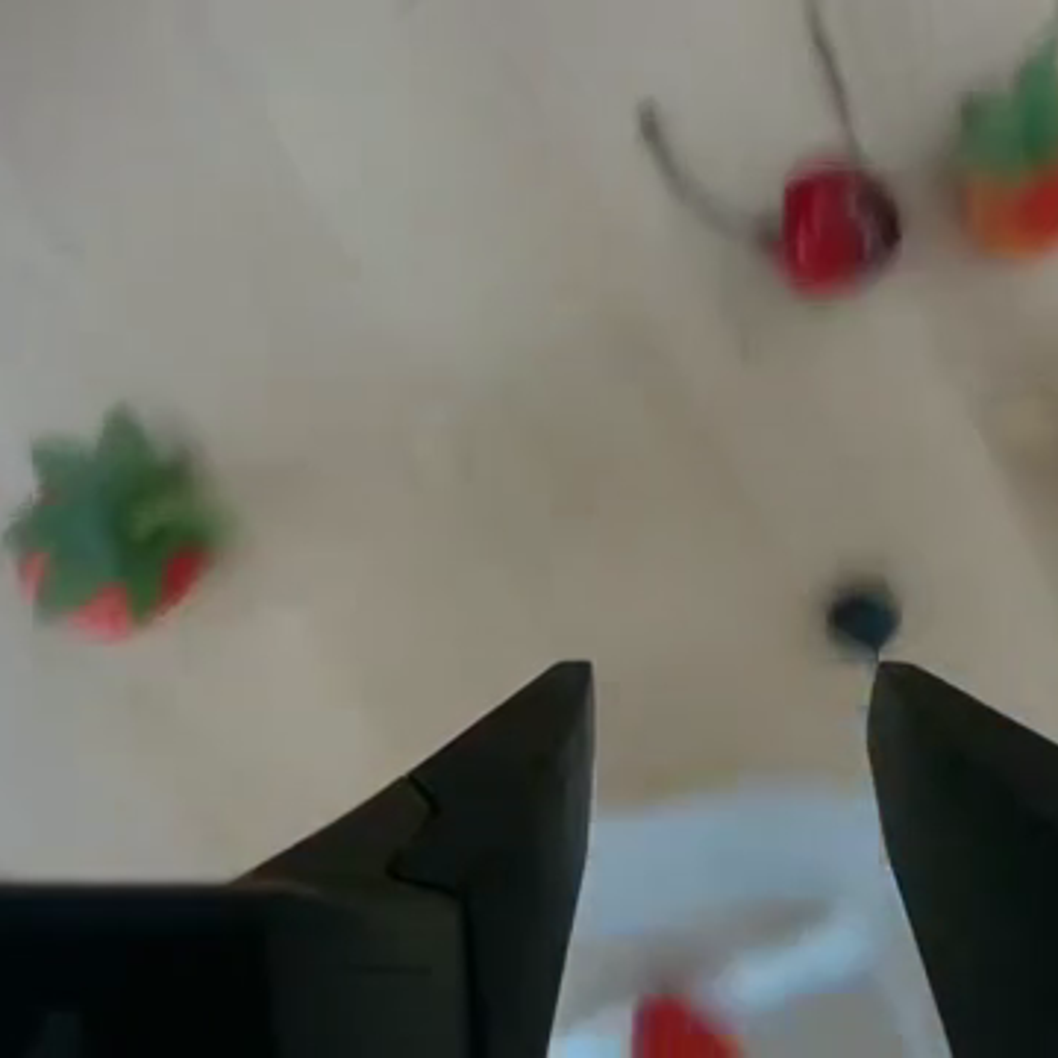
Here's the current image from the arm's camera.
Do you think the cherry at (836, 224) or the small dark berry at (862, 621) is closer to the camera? The cherry.
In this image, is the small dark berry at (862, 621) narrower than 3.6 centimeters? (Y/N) Y.
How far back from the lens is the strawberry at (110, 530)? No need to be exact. 17 centimeters.
